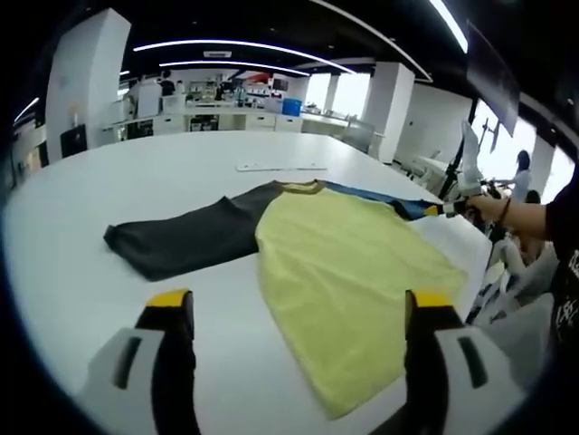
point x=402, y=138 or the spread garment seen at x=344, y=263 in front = The spread garment seen at x=344, y=263
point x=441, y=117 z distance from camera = 3.31 m
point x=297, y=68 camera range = 5.89 m
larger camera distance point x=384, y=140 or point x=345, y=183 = Point x=384, y=140
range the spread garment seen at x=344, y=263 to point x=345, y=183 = 0.33 m
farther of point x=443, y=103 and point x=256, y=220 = Point x=443, y=103
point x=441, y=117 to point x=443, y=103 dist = 0.40 m
